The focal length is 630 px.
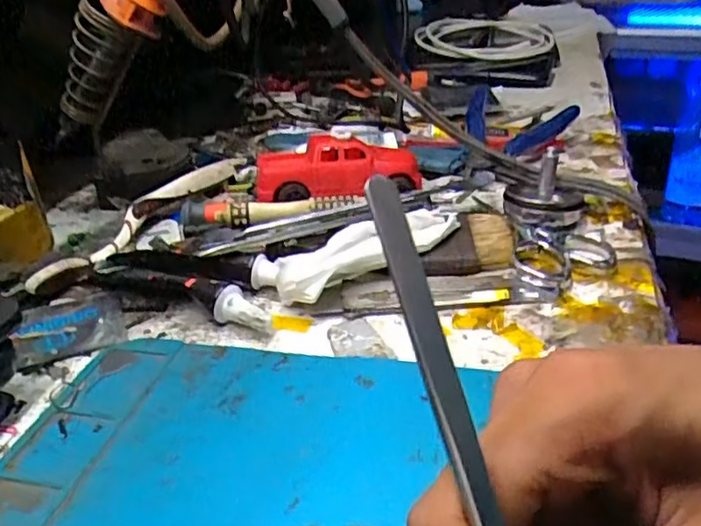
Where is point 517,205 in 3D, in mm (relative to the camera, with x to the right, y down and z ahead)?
(87, -30, 329)

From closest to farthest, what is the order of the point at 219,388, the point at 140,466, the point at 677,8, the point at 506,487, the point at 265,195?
the point at 506,487
the point at 140,466
the point at 219,388
the point at 265,195
the point at 677,8

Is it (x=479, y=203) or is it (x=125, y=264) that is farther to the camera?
(x=479, y=203)

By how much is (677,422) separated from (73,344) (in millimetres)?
236

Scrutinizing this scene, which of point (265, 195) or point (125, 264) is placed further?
point (265, 195)

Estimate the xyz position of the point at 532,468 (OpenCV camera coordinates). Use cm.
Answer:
(3.5, 4.0, 12.1)

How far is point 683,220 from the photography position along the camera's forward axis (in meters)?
1.072

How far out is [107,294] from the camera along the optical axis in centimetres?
30.2

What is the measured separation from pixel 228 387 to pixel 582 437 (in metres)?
0.149

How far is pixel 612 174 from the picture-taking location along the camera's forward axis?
0.390m

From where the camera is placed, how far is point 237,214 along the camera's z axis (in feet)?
1.102

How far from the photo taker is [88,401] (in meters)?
0.239

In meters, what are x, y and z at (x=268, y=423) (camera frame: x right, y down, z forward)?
(-0.029, 0.057, 0.222)

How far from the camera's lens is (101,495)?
19.9 cm

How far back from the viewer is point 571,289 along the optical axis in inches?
10.98

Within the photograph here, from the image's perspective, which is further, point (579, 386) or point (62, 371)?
point (62, 371)

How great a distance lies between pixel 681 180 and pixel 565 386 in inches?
42.26

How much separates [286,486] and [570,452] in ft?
0.341

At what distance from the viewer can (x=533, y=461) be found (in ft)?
0.399

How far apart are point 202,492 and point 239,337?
83 millimetres

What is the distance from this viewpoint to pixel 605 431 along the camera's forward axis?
0.123 metres

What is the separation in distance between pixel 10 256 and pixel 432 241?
21.1 centimetres

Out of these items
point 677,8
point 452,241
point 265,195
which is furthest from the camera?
point 677,8
